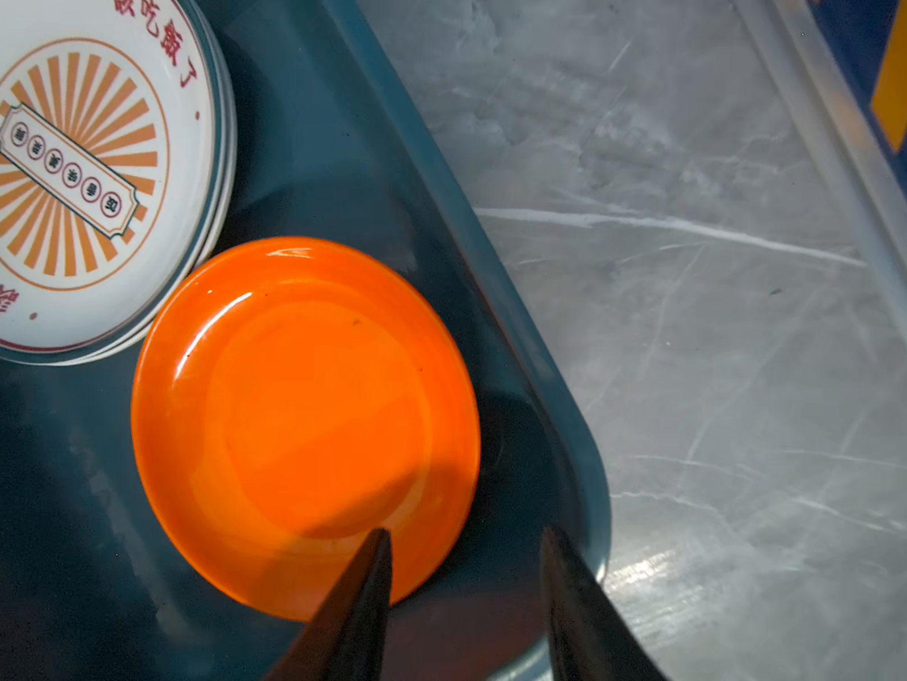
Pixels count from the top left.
- Find the distance between the sunburst plate at pixel (x=68, y=159) and the camera. Answer in centimeters.
- 18.1 cm
- What move in the plane perpendicular to the gripper's axis makes the tool tip face the sunburst plate at pixel (x=68, y=159) head-on? Answer in centimeters.
- 19.0 cm to the left, 7.5 cm up
